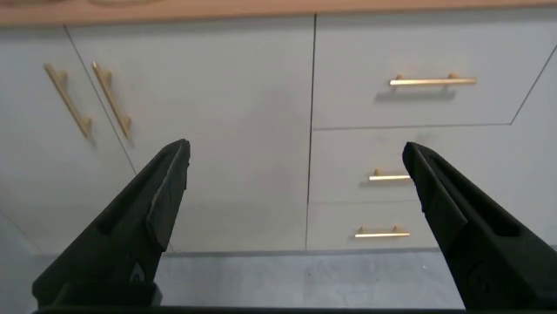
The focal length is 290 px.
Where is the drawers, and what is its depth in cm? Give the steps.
Position in the image: (365, 52)
Opposite edges: (315, 71), (544, 66)
Size in pixels = sqrt((544 - 315)^2 + (71 - 66)^2) = 229 px
Real size ≈ 36.4 cm
Depth = focal length * real size / size in pixels = 290 * 36.4 / 229 = 46.1 cm
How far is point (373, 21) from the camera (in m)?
0.401
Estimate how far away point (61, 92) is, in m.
0.461
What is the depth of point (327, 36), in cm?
41.4
